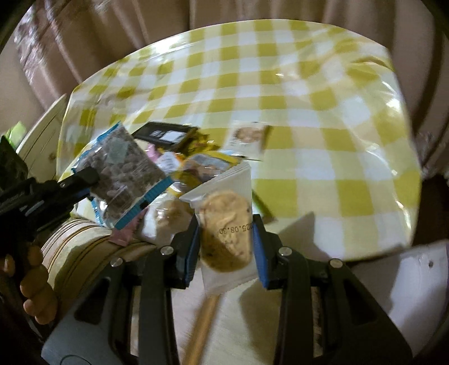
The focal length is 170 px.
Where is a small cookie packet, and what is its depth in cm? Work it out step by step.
Location: (244, 141)
Edges: (227, 134), (263, 142)
Apparent size = √((263 − 227)² + (142 − 134)²) = 37 px
Actual size ≈ 5.9 cm
Depth = focal length × actual size / apparent size = 170 × 5.9 / 37 = 27.1 cm
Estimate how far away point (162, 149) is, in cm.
29.2
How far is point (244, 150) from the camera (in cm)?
25.3
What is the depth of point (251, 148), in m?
0.253
